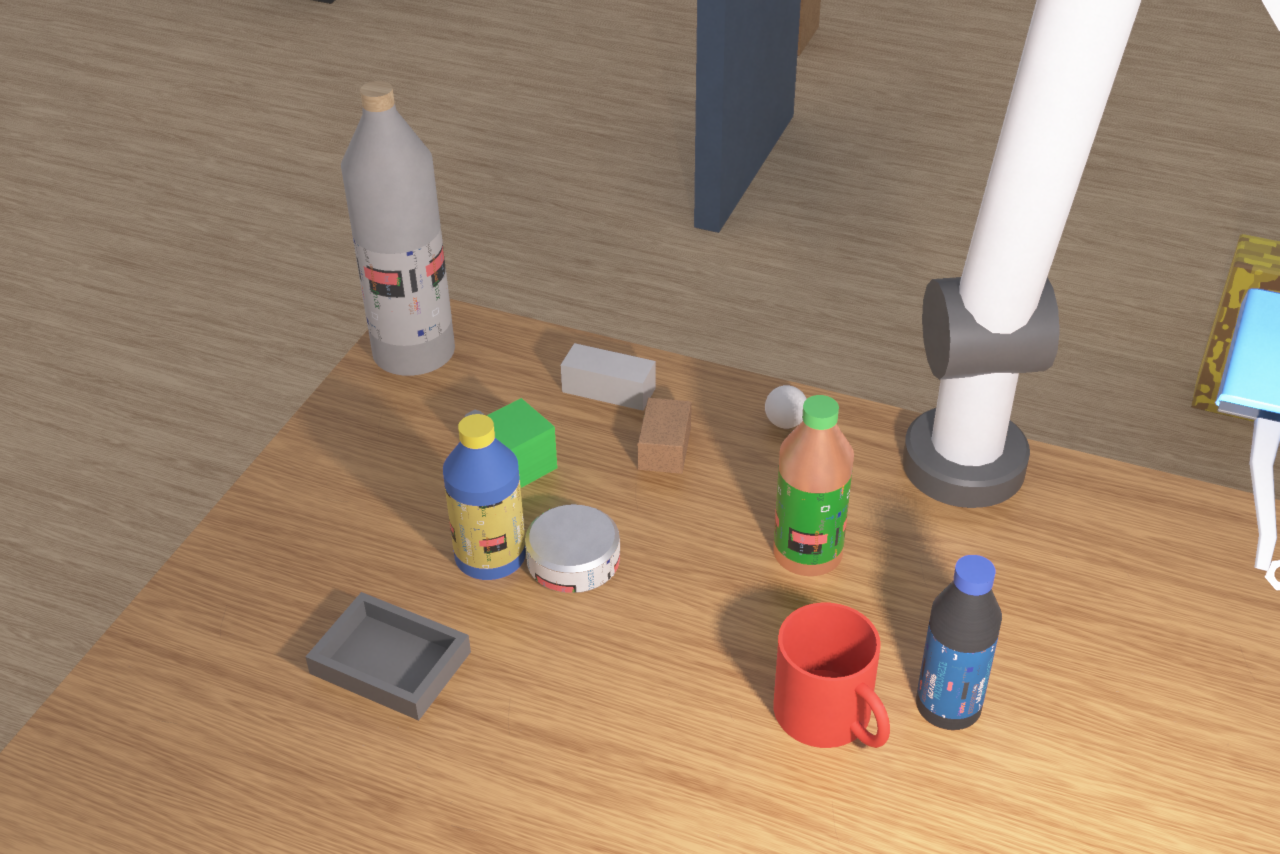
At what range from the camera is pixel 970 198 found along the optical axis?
3.047 meters

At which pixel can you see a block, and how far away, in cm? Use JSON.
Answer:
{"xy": [608, 376], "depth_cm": 152.0}

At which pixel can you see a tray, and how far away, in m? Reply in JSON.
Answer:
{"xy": [389, 655], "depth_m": 1.294}

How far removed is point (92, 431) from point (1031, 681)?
1.806 meters

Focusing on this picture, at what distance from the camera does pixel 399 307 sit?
4.989ft

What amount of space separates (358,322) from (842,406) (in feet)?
4.716

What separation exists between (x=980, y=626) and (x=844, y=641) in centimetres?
13.1

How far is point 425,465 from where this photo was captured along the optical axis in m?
1.477

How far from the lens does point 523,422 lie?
1.440 m

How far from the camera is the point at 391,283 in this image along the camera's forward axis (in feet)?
4.925

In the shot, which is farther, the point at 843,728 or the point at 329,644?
the point at 329,644

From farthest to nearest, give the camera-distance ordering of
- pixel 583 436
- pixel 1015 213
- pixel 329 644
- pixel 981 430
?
1. pixel 583 436
2. pixel 981 430
3. pixel 329 644
4. pixel 1015 213

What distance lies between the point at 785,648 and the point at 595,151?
2124mm

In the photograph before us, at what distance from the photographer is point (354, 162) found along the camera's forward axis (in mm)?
1430

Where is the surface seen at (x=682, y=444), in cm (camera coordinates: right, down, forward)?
(4.1, 1.7, 144.1)

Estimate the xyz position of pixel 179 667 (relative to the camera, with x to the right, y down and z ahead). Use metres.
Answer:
(-0.395, 0.206, 1.291)

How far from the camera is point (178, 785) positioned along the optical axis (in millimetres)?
1201

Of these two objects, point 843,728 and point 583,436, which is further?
point 583,436

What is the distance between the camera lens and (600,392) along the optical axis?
153.8 cm
